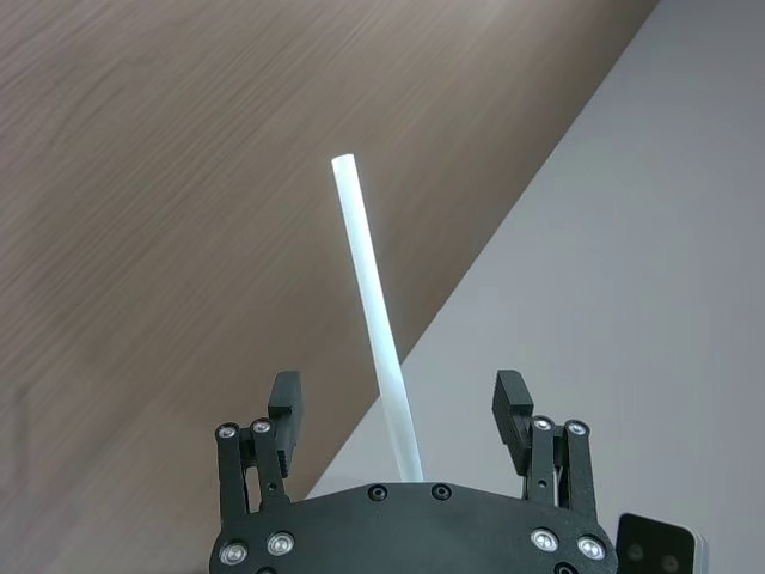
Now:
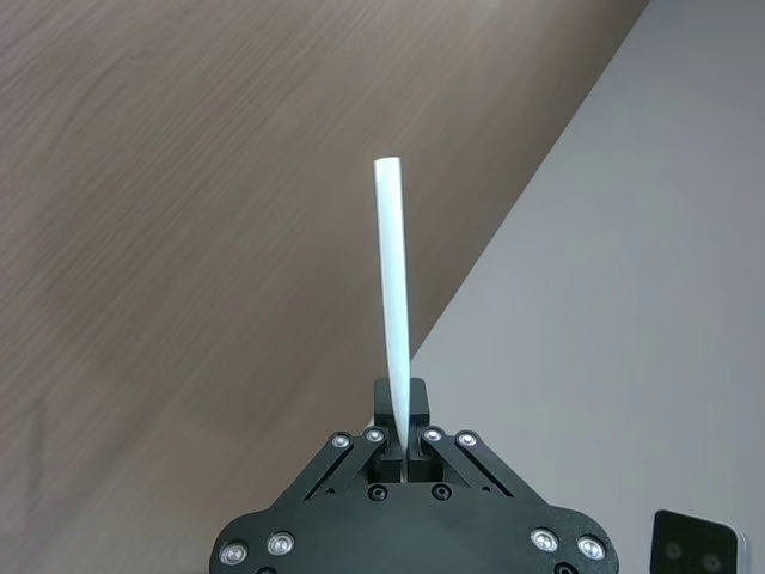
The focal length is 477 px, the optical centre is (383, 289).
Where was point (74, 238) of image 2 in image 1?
[68, 234]
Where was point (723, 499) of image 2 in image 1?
[696, 509]
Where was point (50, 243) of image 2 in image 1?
[44, 238]
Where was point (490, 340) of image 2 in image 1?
[475, 347]
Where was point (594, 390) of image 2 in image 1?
[575, 400]
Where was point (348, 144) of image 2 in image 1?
[339, 151]
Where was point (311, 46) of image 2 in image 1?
[305, 56]
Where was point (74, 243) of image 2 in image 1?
[67, 238]
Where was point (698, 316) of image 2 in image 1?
[678, 330]
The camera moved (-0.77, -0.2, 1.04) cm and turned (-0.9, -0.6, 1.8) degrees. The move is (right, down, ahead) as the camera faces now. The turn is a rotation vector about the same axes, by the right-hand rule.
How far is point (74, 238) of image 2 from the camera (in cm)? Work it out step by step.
Same point in image 1: (68, 234)
Lens distortion: small
Without the rotation = (68, 234) rotated by (0.9, 0.6, -1.8) degrees = (73, 237)
Parallax in x = 73 - 74 = -1 px, too small to triangulate
Estimated depth ≈ 27.6 cm
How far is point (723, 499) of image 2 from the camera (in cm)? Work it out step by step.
Same point in image 1: (696, 509)
Lens distortion: small
Without the rotation = (696, 509) rotated by (0.9, 0.6, -1.8) degrees = (708, 491)
Parallax in x = 708 - 723 = -15 px
Pixels from centre = 708 - 383 = 325 px
Depth = (focal length × move right - pixels from centre × move ahead) / parallax = (477 × (-0.77) - 325 × 1.04) / (-15) = (-367.29 - 338) / (-15) = -705.29 / (-15) = 47.0 cm
